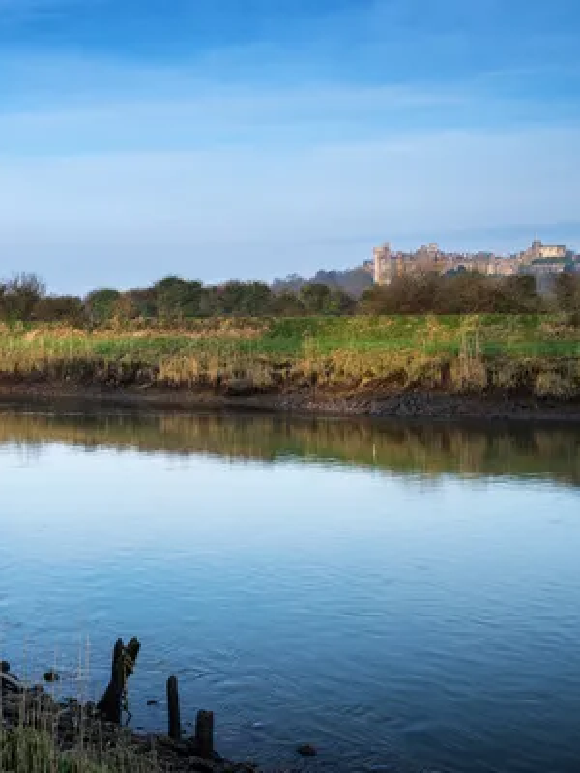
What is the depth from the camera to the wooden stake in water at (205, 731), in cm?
717.2
